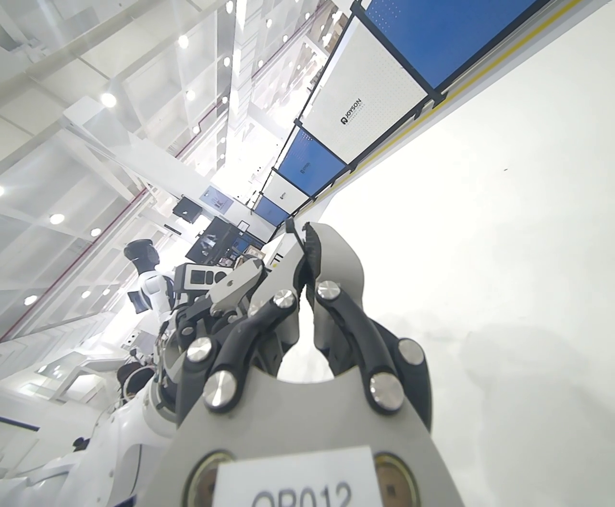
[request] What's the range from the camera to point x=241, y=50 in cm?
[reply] 392
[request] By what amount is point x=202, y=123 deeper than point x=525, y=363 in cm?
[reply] 435
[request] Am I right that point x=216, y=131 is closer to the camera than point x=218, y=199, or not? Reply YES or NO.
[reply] NO.
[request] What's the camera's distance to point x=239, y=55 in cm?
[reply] 398
